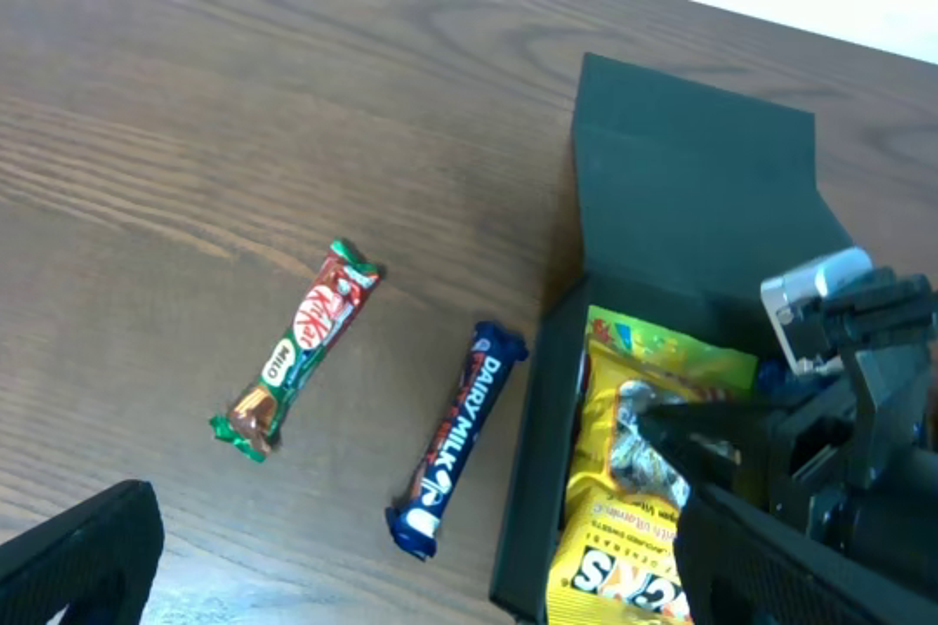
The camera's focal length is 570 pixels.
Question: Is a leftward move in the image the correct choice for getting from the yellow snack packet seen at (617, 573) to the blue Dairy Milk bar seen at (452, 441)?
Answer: Yes

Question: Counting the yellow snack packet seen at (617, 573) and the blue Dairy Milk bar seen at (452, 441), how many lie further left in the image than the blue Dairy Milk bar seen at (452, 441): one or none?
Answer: None

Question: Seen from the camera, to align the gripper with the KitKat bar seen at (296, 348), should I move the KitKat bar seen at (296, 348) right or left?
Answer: Right

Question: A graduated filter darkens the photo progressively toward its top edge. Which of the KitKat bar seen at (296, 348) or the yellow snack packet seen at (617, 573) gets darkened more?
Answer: The KitKat bar

